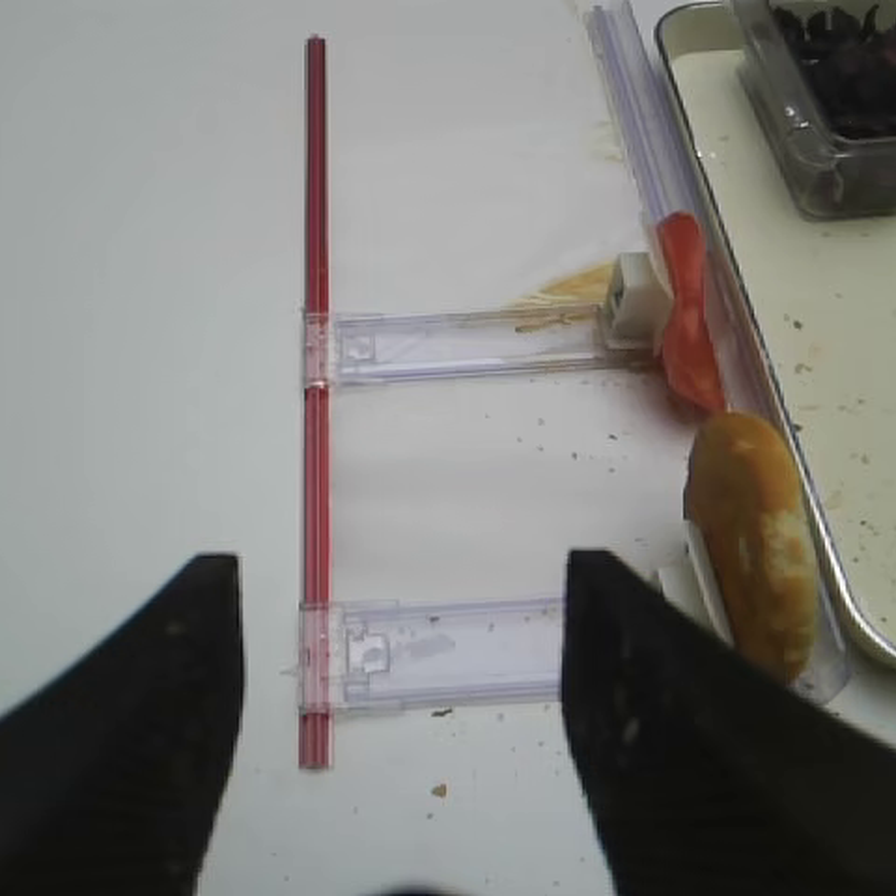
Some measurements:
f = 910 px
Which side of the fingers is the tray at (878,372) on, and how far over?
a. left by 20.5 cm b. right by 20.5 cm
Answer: b
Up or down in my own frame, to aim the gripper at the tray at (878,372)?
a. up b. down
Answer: b
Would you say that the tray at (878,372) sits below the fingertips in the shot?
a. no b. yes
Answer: a
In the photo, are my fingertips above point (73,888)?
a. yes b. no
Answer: a
